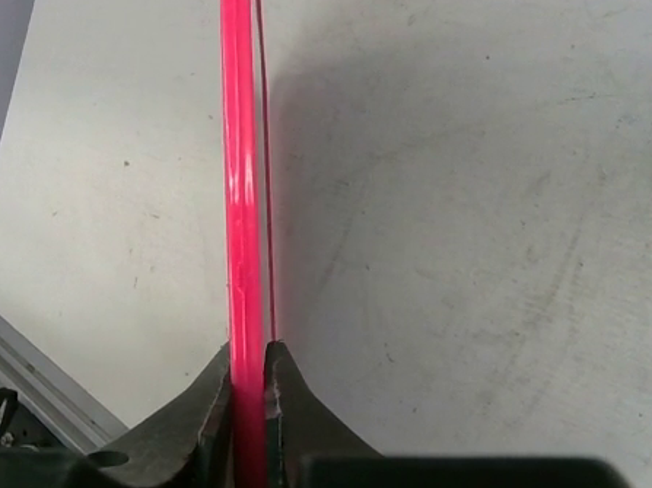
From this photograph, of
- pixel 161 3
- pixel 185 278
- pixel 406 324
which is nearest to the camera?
pixel 406 324

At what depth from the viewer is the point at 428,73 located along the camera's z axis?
1.153 feet

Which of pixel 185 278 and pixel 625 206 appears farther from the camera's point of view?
pixel 185 278

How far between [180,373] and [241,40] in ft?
1.175

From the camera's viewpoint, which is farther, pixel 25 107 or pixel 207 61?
pixel 25 107

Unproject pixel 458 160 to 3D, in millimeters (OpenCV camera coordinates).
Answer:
(74, -46, 333)

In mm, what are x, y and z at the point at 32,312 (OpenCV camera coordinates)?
(-306, 71, 567)

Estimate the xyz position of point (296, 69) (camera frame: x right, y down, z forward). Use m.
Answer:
(-0.021, -0.121, 0.409)

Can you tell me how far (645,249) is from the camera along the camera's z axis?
275 mm

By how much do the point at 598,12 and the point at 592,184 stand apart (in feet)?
0.284

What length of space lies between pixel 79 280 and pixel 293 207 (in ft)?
0.844

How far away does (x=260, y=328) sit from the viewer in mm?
110

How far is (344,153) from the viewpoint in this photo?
1.232ft

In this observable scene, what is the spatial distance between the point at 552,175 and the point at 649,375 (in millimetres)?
107

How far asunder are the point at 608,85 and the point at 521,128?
1.71 inches

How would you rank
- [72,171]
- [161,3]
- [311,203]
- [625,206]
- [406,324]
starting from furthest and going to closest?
[72,171], [161,3], [311,203], [406,324], [625,206]

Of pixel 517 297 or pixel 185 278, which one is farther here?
pixel 185 278

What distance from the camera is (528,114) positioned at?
12.39 inches

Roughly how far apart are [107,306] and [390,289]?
0.919ft

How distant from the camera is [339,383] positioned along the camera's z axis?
35.3 cm

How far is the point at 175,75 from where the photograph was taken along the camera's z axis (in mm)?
482

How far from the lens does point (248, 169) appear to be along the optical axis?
0.114m

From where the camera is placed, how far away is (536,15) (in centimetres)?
32.1
